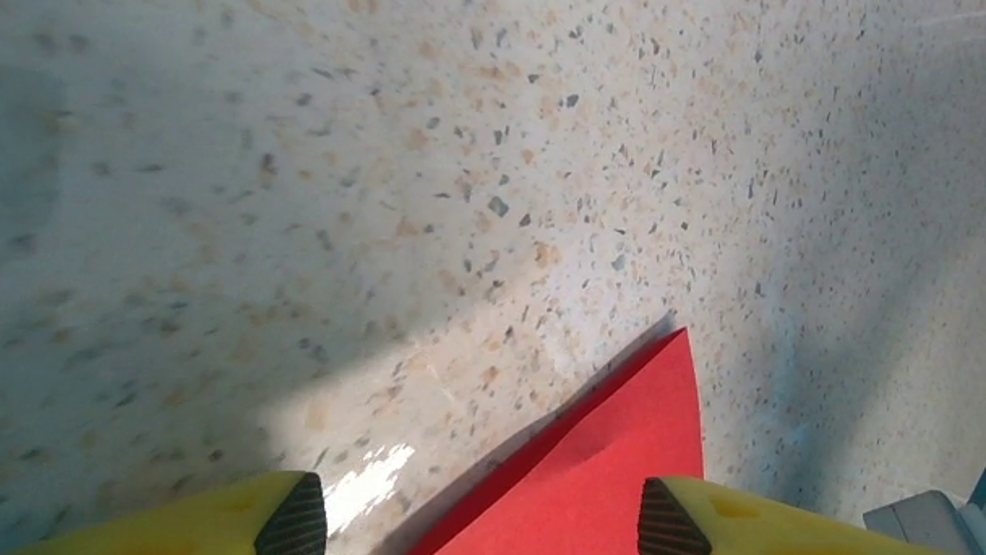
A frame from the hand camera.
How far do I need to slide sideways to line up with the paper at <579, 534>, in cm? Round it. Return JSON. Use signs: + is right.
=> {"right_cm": 2}
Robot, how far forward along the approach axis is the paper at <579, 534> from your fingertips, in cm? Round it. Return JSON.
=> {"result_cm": 4}
